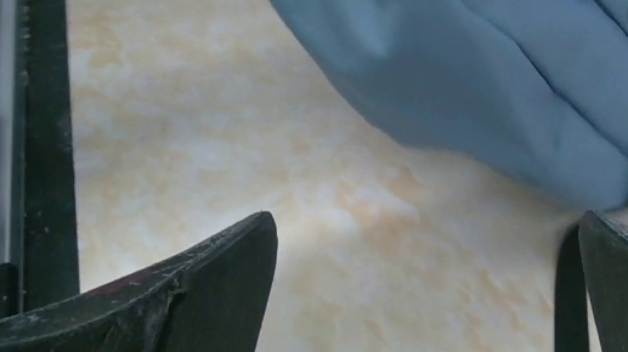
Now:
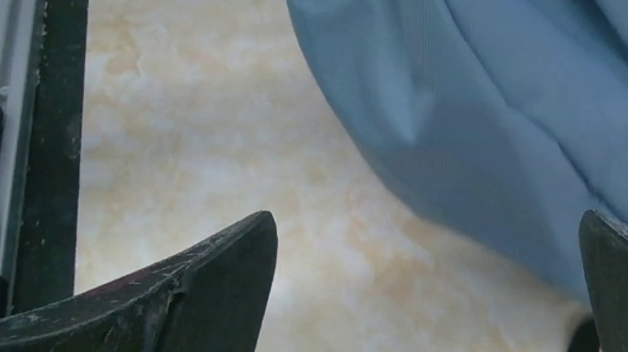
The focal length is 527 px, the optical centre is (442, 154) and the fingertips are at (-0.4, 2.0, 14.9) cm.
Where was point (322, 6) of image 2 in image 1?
out of view
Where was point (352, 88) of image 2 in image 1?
[320, 21]
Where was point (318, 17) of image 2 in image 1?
out of view
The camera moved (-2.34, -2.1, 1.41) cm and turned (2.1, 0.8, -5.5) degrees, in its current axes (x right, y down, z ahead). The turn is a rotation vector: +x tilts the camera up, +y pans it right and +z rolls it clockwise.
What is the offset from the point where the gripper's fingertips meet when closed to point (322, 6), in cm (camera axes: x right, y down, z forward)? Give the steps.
Match in image 1: out of view, so can't triangulate
Estimated depth ≈ 21.9 cm
Right of the camera = (x - centre x) * depth / focal length = (322 - 442) * 21.9 / 527 = -5.0 cm
Down from the camera = (y - centre y) * depth / focal length = (6 - 154) * 21.9 / 527 = -6.2 cm
From the fingertips = (right, down, depth) - fingertips = (-5.0, -6.2, 21.9) - (-0.4, 2.0, 14.9) = (-4.6, -8.2, 7.0) cm
Is that point where the fingertips would close? no
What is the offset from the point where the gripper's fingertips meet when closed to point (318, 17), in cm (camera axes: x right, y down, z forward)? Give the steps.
Match in image 1: out of view, so can't triangulate
Estimated depth ≈ 22.0 cm
Right of the camera = (x - centre x) * depth / focal length = (318 - 442) * 22.0 / 527 = -5.2 cm
Down from the camera = (y - centre y) * depth / focal length = (17 - 154) * 22.0 / 527 = -5.7 cm
From the fingertips = (right, down, depth) - fingertips = (-5.2, -5.7, 22.0) - (-0.4, 2.0, 14.9) = (-4.8, -7.7, 7.1) cm
Is that point where the fingertips would close? no
